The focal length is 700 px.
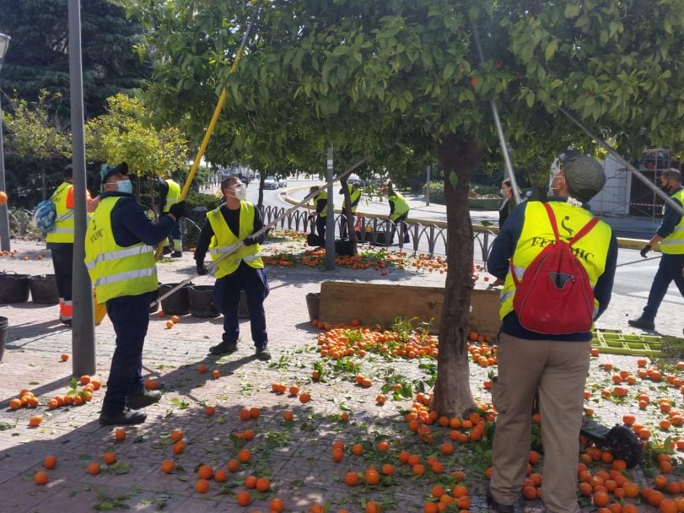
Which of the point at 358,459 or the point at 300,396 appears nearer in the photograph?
the point at 358,459

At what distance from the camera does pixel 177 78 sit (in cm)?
503

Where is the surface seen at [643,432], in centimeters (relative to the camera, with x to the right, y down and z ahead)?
(224, 131, 519)

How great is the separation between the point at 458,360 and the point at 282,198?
3986 centimetres

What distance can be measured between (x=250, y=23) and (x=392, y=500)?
341cm

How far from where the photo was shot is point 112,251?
5.42 m

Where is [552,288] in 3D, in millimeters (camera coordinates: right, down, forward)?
(1074, 166, 3575)

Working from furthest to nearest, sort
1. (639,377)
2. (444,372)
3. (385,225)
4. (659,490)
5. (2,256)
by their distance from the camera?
(385,225)
(2,256)
(639,377)
(444,372)
(659,490)

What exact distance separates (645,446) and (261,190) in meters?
16.7

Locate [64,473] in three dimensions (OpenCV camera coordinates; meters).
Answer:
(-1.79, 1.40, 4.53)

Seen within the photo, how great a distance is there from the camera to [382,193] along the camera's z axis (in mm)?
13144

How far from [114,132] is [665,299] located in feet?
39.6

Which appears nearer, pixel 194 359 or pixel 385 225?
pixel 194 359

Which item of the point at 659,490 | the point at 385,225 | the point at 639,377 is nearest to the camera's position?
the point at 659,490

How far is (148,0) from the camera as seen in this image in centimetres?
542

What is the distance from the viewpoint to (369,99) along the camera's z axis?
458 cm

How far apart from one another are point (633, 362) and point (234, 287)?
14.2 ft

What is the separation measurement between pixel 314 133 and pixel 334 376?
2.41 meters

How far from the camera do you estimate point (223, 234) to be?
23.7ft

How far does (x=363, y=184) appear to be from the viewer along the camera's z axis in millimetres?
14247

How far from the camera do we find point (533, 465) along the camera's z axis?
4695 millimetres

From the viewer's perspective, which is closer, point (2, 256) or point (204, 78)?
point (204, 78)

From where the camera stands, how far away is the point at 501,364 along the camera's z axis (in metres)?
4.05
